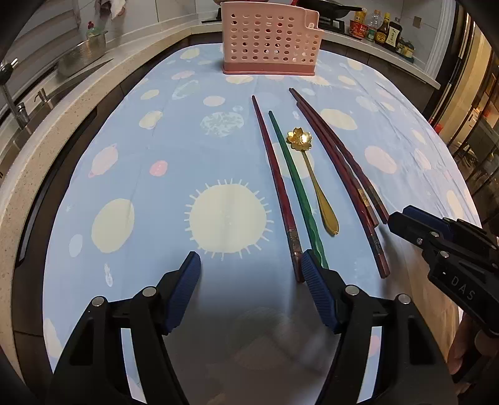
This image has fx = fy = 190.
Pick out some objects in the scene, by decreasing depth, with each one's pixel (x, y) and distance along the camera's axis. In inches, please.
gold flower spoon: [299, 140], 7.3 in
green chopstick: [317, 247], 5.4 in
dark red chopstick: [296, 251], 5.3 in
dark red chopstick: [378, 252], 5.2 in

